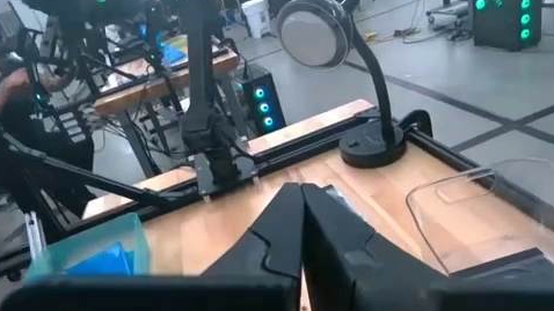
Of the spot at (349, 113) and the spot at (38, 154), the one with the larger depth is the spot at (349, 113).
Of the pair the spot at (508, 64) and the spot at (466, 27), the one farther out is the spot at (466, 27).
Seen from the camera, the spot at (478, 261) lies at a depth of 0.48 m.
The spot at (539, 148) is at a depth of 2.10 m.
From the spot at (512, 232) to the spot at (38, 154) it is 0.77 m.
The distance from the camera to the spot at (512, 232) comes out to 0.50 m.
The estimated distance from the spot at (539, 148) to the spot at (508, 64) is 1.38 m.
